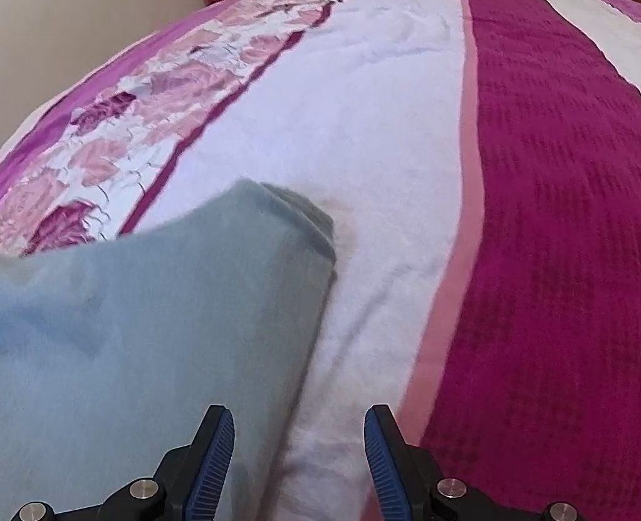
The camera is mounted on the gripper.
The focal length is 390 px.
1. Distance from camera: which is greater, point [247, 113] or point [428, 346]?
point [247, 113]
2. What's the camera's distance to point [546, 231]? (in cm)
approximately 17.5 centimetres
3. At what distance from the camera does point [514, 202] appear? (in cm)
approximately 19.2 centimetres
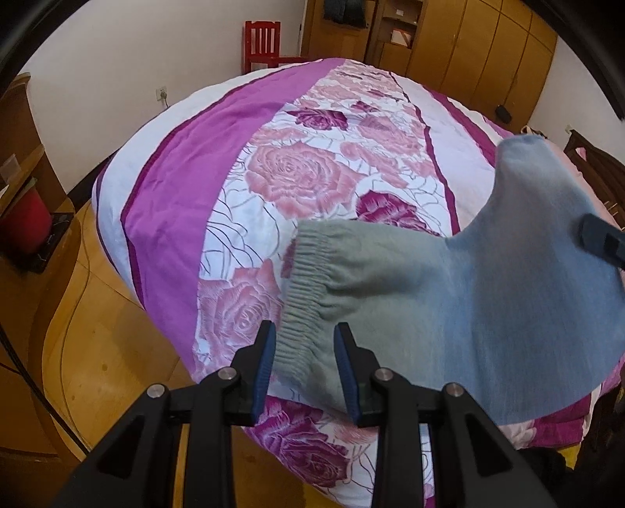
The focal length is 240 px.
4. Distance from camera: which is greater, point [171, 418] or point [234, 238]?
point [234, 238]
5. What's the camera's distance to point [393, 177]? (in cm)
approximately 27.2 centimetres
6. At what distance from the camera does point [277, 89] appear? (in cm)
approximately 40.5 centimetres
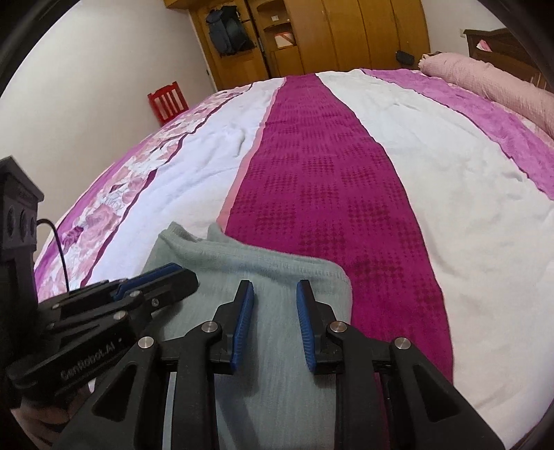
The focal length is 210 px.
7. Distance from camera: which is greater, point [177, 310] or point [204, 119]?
point [204, 119]
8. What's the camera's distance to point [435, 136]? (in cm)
approximately 24.0 centimetres
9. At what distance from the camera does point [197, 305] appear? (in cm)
approximately 12.9 centimetres
